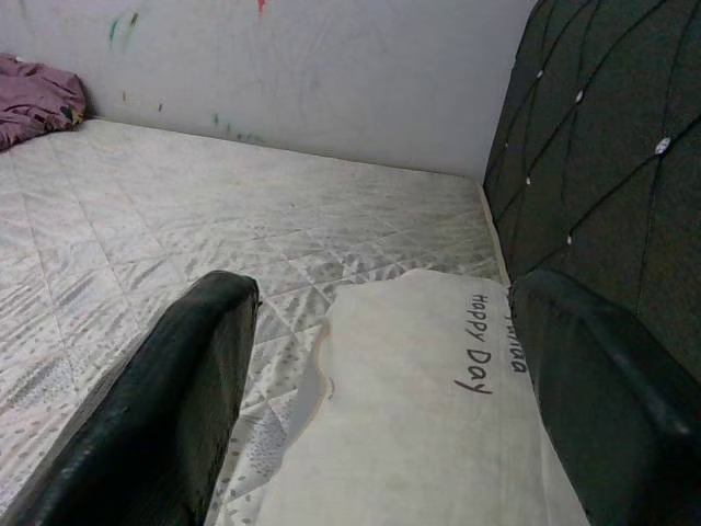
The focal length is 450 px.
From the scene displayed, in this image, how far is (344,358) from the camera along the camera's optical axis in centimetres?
45.5

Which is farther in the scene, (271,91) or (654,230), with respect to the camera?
(271,91)

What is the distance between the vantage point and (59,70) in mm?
1336

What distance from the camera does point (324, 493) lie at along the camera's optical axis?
327 millimetres

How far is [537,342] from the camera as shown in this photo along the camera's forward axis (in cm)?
9.3

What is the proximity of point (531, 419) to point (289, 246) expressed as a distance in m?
0.593

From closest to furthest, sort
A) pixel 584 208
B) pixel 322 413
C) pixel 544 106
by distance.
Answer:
pixel 322 413 < pixel 584 208 < pixel 544 106

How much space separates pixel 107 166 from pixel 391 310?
0.921 m

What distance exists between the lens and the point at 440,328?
450 mm

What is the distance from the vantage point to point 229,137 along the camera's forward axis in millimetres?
1357

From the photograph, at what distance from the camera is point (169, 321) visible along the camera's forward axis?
0.234 ft

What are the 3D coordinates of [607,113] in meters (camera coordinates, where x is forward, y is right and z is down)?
(0.561, 0.324, -0.185)

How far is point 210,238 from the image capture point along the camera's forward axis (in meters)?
0.855

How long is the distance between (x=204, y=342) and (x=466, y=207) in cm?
107.5

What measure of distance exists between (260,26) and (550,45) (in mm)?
747

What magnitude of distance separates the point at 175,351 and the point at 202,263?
75.5 centimetres

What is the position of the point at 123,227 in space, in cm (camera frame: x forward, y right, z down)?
(85.7, -44.1, -6.2)

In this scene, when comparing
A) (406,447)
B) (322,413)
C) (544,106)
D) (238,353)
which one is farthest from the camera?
(544,106)

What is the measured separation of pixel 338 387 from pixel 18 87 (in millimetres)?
1402

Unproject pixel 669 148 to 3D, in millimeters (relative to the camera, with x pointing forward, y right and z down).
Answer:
(423, 303, -106)

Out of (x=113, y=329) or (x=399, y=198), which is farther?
(x=399, y=198)

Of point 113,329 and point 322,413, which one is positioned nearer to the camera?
point 322,413

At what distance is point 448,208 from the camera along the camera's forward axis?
3.532ft
